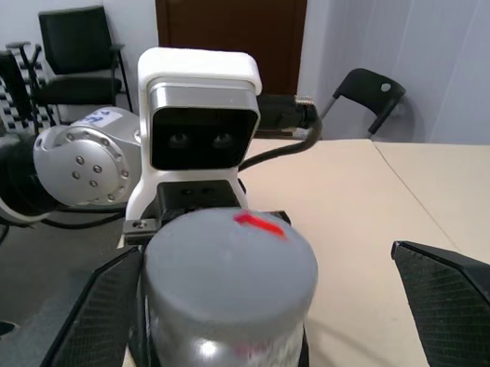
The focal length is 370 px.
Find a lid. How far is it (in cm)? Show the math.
Pixel: (232, 272)
Endpoints: (148, 275), (317, 275)
Size in the image = 317 − 148 = 169 px
Real size ≈ 4.3 cm
Distance from the camera = focal length × real size / size in the image = 370 × 4.3 / 169 = 9.4 cm
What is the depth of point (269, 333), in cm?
8.8
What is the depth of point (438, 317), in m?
0.081
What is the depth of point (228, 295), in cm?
8.8
